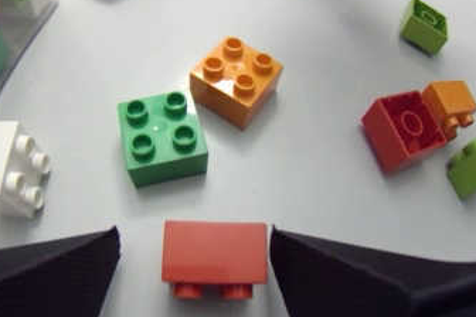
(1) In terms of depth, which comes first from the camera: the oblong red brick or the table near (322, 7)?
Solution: the oblong red brick
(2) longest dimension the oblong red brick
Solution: 31 millimeters
